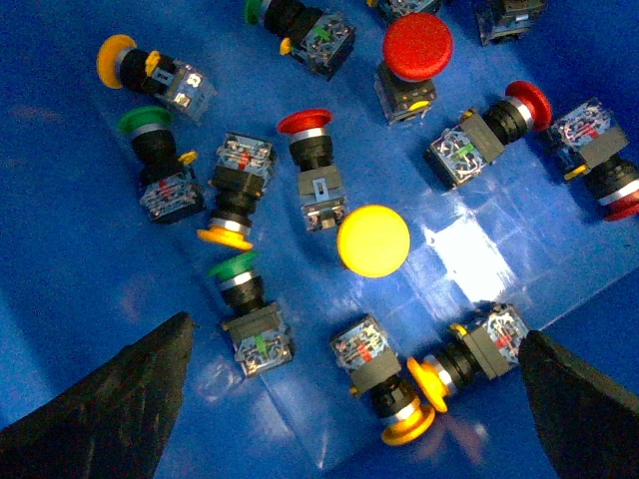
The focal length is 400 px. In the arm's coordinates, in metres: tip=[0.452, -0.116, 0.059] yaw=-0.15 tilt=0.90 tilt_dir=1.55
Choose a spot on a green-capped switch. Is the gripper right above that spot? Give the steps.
Green-capped switch: pixel (240, 289)
Going straight down, the gripper lands at: (366, 369)
Gap right in the picture ≈ -0.080 m
Gap up in the picture ≈ 0.048 m
Picture right, in the arm's axes = (cos(yaw), sin(yaw)) = (cos(-0.15), sin(-0.15)) = (0.989, -0.149)
Picture up, in the arm's axes = (-sin(yaw), cos(yaw)) = (0.149, 0.989)
Move = gap right × picture right + gap up × picture up = -0.080 × (0.989, -0.149) + 0.048 × (0.149, 0.989) = (-0.072, 0.059) m
Target = tip + move = (0.452, -0.116) + (-0.072, 0.059) = (0.380, -0.057) m
Length of the move = √((-0.072)² + 0.059²) = 0.093 m
Lined up (within 0.02 m)? 0.093 ≥ 0.02, so no
